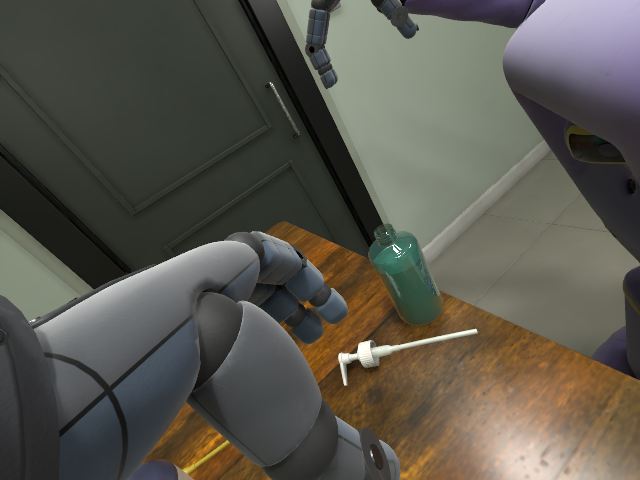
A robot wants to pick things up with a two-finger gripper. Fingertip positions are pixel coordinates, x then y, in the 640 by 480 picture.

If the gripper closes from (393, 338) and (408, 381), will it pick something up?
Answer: No

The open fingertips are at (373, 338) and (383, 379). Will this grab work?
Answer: Yes

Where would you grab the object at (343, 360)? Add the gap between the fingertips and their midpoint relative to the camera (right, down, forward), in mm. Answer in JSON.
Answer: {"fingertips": [[377, 376], [381, 343]], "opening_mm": 48, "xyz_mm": [76, 153, 372]}

